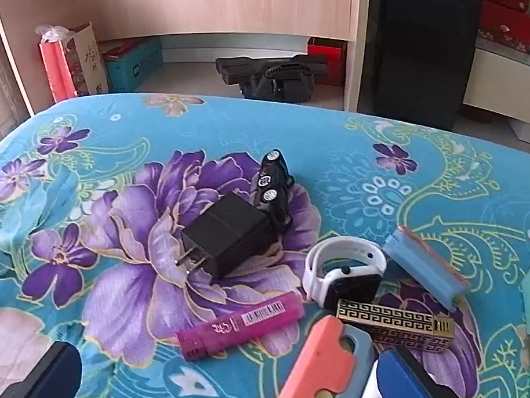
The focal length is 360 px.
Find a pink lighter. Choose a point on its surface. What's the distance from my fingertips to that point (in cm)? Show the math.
Where the fingertips would meet: at (225, 333), depth ≈ 13.1 cm
Pink lighter: at (208, 337), depth ≈ 20.7 cm
Ahead = object depth - fingertip depth = 20.7 - 13.1 = 7.6 cm
Right of the fingertips ≈ -1.0 cm
Down from the fingertips ≈ 2.3 cm
Total distance = √(ahead² + right² + down²) = √(7.6² + (-1.0)² + 2.3²) = 8.0 cm
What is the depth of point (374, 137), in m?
0.331
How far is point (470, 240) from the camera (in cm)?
24.6
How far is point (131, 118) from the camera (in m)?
0.399
